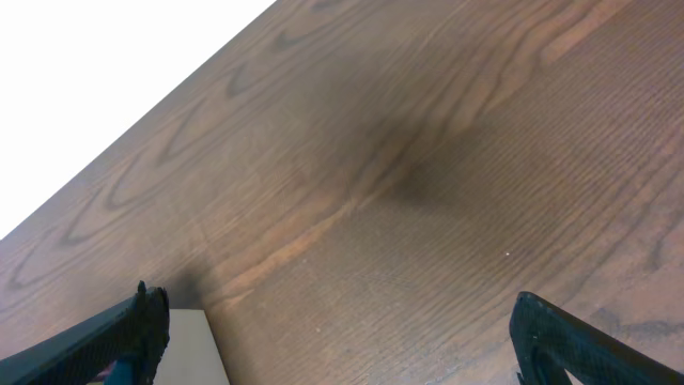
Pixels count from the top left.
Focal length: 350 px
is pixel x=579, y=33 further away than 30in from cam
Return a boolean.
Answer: false
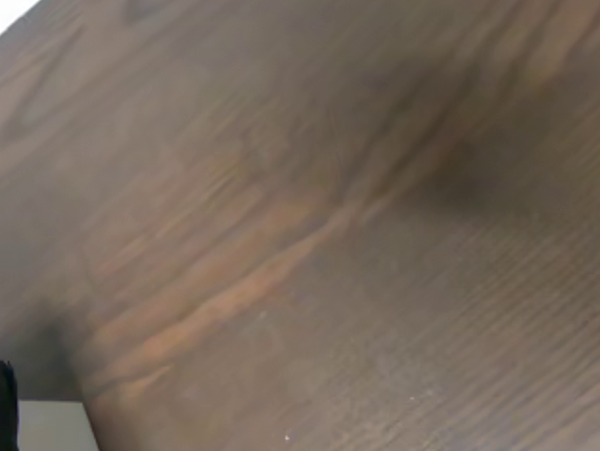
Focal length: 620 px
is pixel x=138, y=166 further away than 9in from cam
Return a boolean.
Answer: true
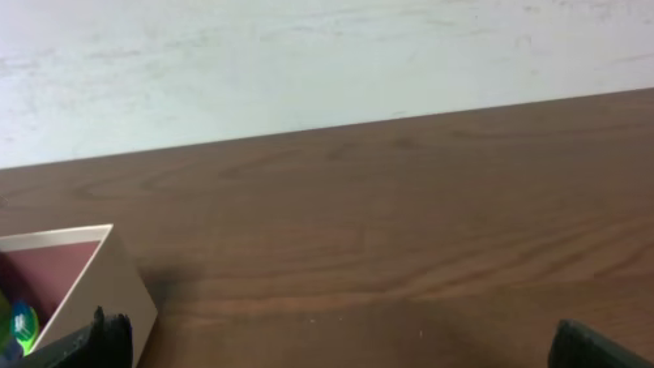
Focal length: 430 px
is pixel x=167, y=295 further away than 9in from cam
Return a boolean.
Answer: true
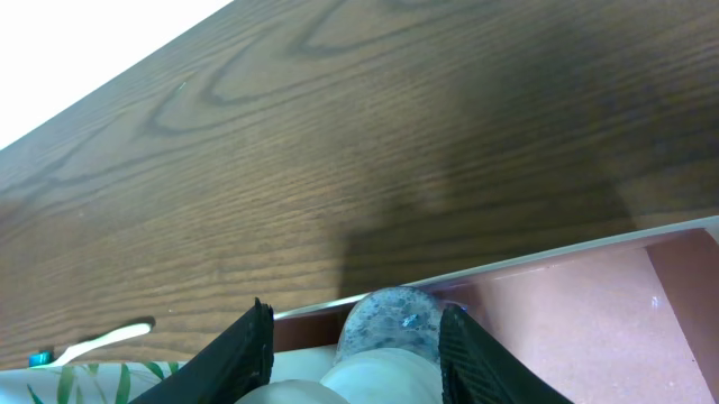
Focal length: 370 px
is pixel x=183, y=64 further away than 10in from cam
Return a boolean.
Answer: true
